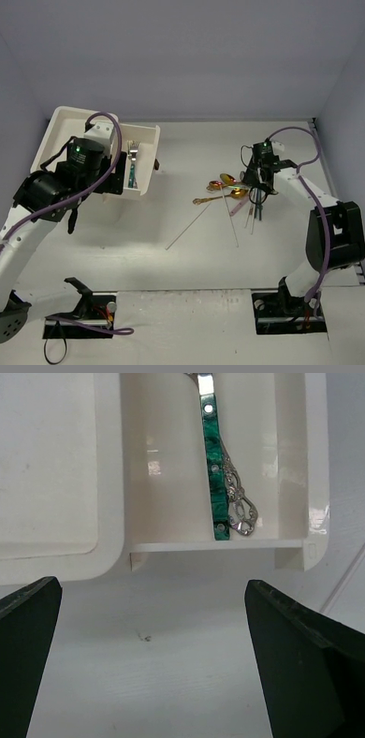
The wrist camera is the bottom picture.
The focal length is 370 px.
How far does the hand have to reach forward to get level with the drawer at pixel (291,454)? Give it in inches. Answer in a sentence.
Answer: The approach-axis offset between the TCP and the drawer at pixel (291,454) is 5.1 inches.
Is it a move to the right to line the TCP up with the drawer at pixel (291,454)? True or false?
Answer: True.
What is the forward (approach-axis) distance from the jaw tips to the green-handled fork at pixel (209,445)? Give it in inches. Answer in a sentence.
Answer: Projected onto the approach axis, the distance from the fingertips to the green-handled fork at pixel (209,445) comes to 6.2 inches.
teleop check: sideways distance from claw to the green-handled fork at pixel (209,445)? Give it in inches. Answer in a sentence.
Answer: Relative to the jaws, the side-to-side position of the green-handled fork at pixel (209,445) is 1.5 inches right.
